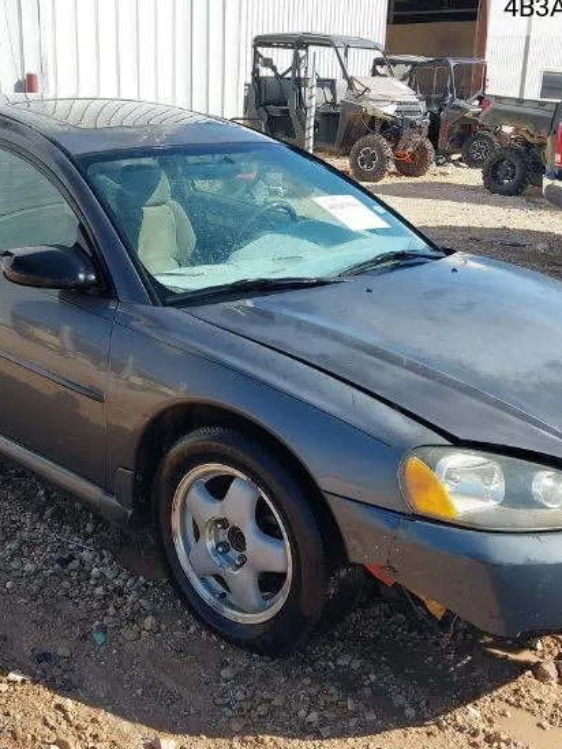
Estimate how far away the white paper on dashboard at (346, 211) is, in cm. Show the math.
Opposite edges: (313, 198), (390, 227)
True span ≈ 34.0 cm
Span in the image = √((390 − 313)² + (227 − 198)²) = 82 px
Focal length ≈ 910 px
Distance from the camera = focal length × true span ÷ span in the image = 910 × 34.0 ÷ 82 = 377.3 cm
